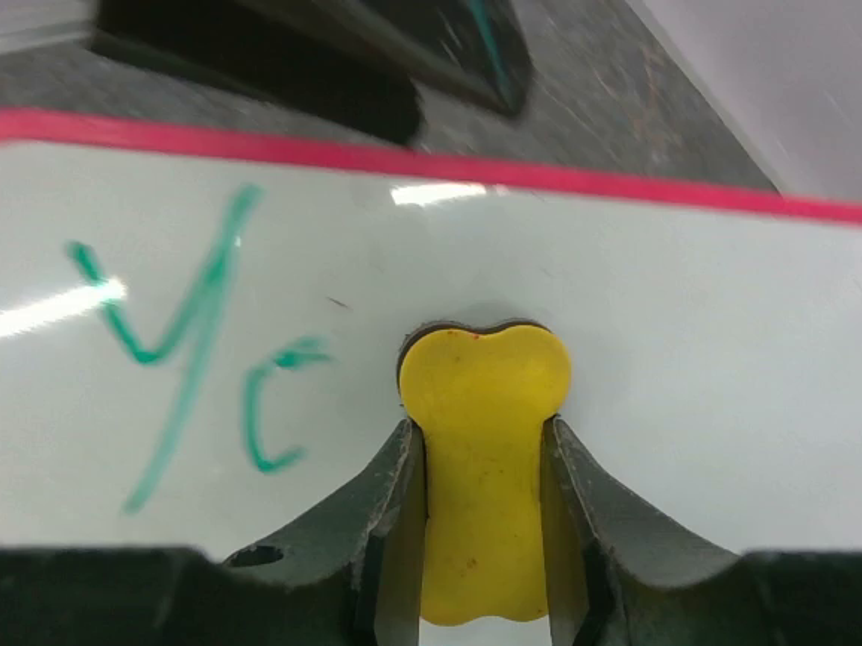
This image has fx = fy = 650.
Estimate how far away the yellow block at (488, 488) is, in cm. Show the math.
Actual size ~ 6.1 cm
Opposite edges: (482, 333), (494, 614)
Size in pixels = sqrt((494 - 482)**2 + (614 - 333)**2) = 281 px
Depth = focal length * actual size / size in pixels = 650 * 6.1 / 281 = 14.1 cm
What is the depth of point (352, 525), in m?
0.085
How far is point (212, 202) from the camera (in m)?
0.135
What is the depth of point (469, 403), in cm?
13.7
